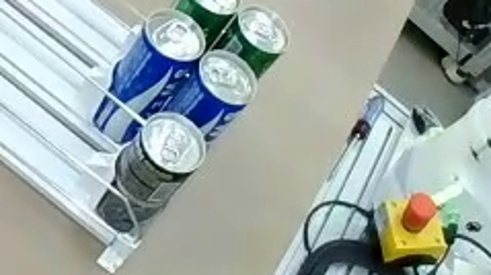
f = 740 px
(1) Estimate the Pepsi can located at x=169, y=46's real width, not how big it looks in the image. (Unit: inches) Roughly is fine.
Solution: Roughly 2 in.
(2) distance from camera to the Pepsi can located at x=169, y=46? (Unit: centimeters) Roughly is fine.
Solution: Around 57 cm.
